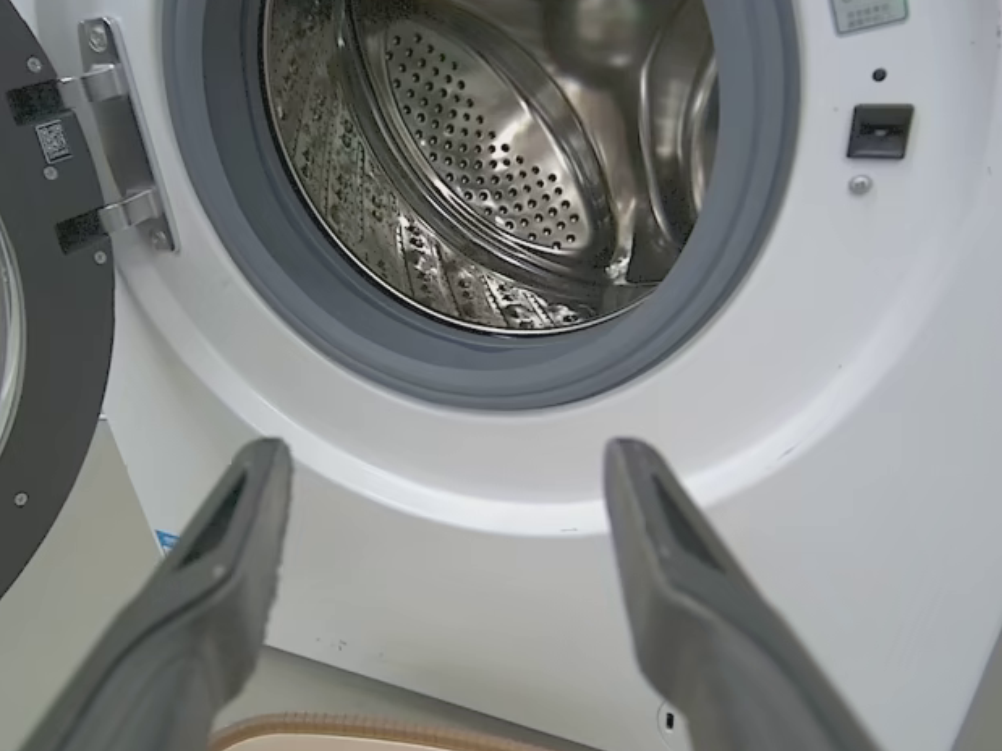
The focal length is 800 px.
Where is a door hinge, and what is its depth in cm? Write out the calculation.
Location: (133, 204)
Edge pixels: (81, 23), (137, 234)
Span in the image = √((137 - 81)² + (234 - 23)²) = 218 px
Real span ≈ 12.3 cm
Depth = focal length · real span / span in the image = 800 · 12.3 / 218 = 45.1 cm
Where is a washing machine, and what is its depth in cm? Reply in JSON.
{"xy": [449, 161], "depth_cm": 81.0}
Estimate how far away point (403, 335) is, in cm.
51.8
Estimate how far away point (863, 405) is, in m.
0.369
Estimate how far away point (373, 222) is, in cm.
76.1
